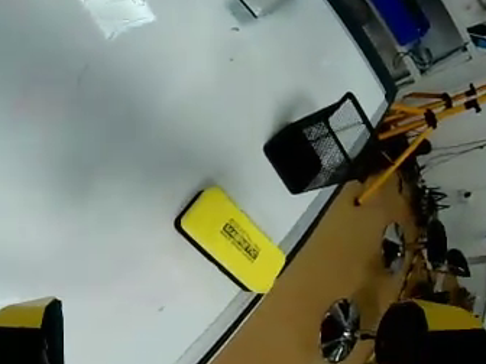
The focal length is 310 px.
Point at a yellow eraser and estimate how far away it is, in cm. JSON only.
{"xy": [213, 224], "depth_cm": 26.3}
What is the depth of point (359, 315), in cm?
157.1
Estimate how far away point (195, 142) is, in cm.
30.3
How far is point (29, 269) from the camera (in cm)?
19.0
